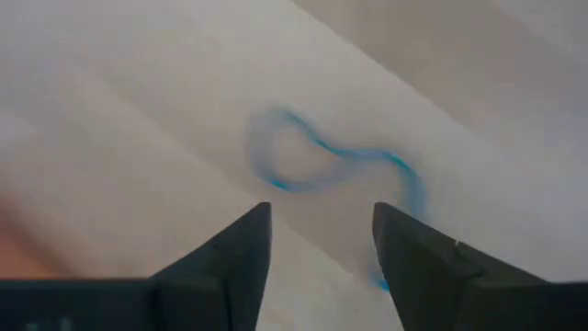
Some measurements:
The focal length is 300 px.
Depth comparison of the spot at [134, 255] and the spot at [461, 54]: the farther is the spot at [134, 255].
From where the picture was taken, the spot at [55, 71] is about 0.18 m away.
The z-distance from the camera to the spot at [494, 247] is 0.14 m.
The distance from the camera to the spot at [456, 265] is 0.06 m.
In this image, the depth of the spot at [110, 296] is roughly 0.03 m.
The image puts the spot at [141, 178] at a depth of 0.17 m.
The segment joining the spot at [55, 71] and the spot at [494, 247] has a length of 0.26 m.
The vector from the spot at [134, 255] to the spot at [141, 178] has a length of 0.05 m.
